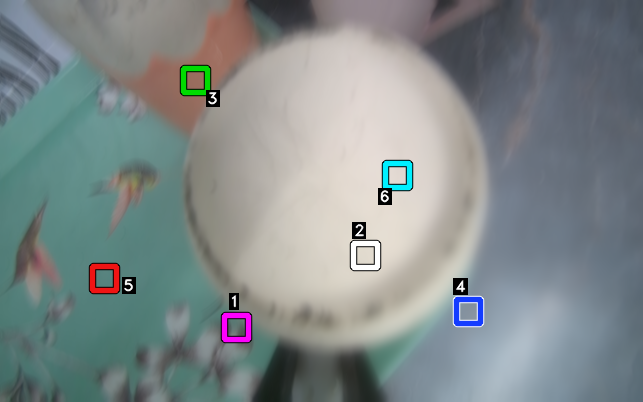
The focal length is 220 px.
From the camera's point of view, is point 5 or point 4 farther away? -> point 5
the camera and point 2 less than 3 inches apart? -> yes
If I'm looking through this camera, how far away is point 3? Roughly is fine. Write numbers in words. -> five inches
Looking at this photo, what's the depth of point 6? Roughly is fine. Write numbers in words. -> two inches
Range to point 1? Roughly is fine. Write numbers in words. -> five inches
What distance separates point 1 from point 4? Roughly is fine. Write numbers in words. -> five inches
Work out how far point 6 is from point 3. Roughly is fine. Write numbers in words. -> five inches
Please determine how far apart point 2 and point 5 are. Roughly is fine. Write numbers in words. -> eight inches
